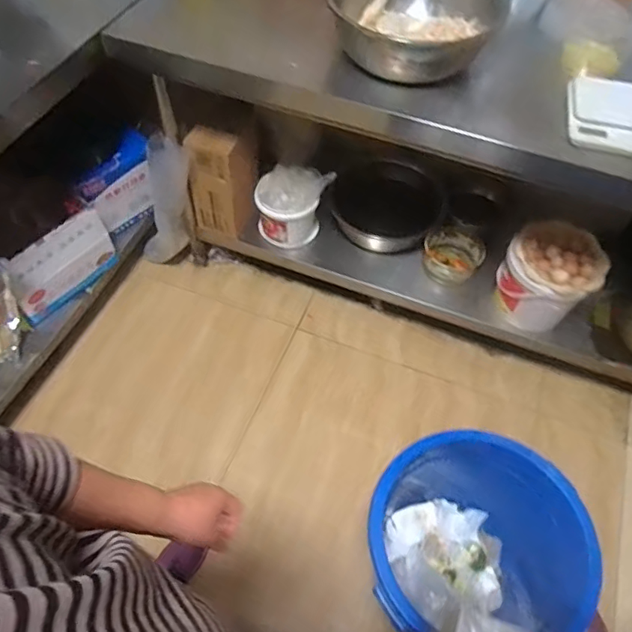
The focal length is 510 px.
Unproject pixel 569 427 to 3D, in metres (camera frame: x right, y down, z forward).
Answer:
(0.804, 0.360, 1.627)

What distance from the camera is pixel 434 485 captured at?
1.349 m

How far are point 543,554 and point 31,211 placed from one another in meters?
1.642

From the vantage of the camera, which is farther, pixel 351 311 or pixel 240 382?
pixel 351 311

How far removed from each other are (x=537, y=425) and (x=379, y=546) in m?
0.902

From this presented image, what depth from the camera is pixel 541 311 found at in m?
1.597

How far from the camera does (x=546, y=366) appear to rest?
1772 mm

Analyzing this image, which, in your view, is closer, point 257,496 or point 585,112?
point 585,112

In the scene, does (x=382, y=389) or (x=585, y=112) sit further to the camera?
(x=382, y=389)

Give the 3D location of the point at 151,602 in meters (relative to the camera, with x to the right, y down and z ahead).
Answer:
(-0.087, 0.152, 0.260)

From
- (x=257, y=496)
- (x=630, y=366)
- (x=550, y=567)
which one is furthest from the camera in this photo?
(x=630, y=366)

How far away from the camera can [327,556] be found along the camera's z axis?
1386 mm

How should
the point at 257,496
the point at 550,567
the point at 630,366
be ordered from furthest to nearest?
1. the point at 630,366
2. the point at 257,496
3. the point at 550,567

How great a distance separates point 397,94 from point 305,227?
1.640 feet

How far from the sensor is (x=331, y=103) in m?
1.467

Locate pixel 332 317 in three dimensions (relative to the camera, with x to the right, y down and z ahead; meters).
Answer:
(0.058, 0.009, 1.835)

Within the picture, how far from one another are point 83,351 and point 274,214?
2.594 ft

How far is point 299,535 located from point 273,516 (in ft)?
0.294

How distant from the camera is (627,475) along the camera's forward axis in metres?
1.602

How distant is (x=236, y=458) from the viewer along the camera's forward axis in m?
1.521

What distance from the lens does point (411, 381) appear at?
5.778 feet

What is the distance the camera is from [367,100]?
1.465 m

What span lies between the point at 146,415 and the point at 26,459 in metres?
1.290
